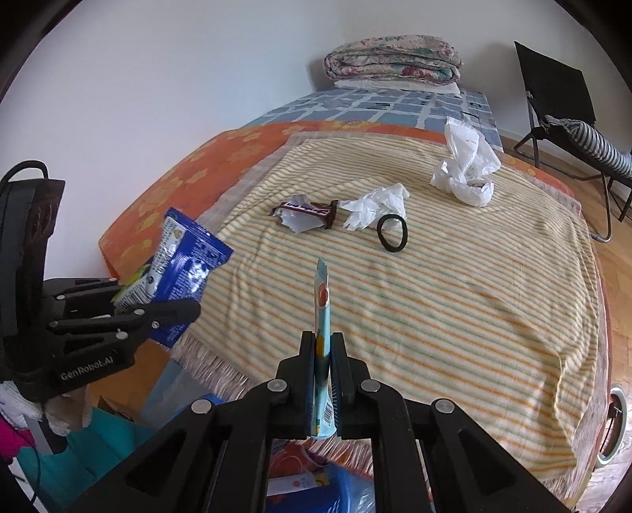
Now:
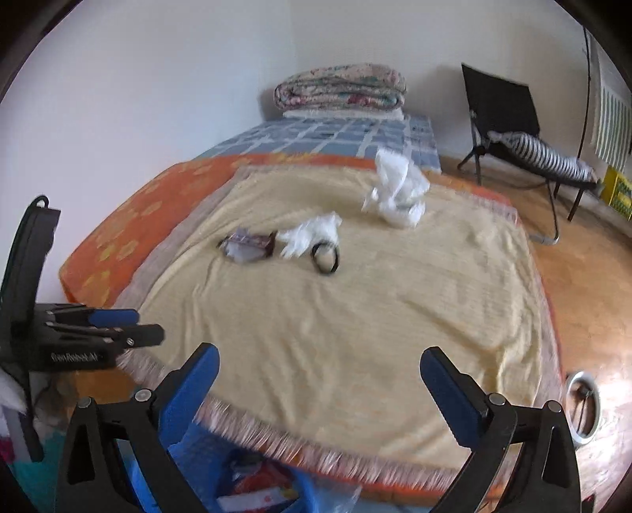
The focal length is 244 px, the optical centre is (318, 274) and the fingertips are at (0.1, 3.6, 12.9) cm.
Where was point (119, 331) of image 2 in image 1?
[140, 314]
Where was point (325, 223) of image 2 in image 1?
[392, 195]
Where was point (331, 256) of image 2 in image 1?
[400, 231]
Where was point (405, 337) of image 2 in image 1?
[472, 333]
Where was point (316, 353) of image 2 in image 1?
[378, 343]
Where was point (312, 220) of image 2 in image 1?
[378, 190]
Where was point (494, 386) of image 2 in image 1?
[551, 398]
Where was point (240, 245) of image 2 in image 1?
[296, 213]
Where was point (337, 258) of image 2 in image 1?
[405, 235]
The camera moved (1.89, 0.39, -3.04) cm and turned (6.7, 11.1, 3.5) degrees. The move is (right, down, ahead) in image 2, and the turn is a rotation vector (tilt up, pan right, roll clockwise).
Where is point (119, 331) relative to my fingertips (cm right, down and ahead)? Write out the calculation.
Same point in image 1: (140, 314)
Lens distortion: too large to triangulate
Depth ≈ 12.9 cm
Right of the camera ≈ -14.5 cm
Down from the camera ≈ 4.1 cm
Offset = (right, down, depth) - fingertips = (-14.5, 4.1, 12.9) - (0.1, 3.6, 12.9) = (-14.6, 0.5, 0.0) cm
Would closing now pinch that exact spot? no
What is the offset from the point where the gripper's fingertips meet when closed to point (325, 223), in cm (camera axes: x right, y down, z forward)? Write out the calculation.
Same point in image 1: (392, 195)
Lens distortion: too large to triangulate
Depth ≈ 30.9 cm
Right of the camera = (x - centre x) * depth / focal length = (325 - 318) * 30.9 / 244 = 0.9 cm
Down from the camera = (y - centre y) * depth / focal length = (223 - 274) * 30.9 / 244 = -6.5 cm
Offset = (right, down, depth) - fingertips = (0.9, -6.5, 30.9) - (0.1, 3.6, 12.9) = (0.8, -10.1, 18.0) cm
Would closing now pinch that exact spot? no
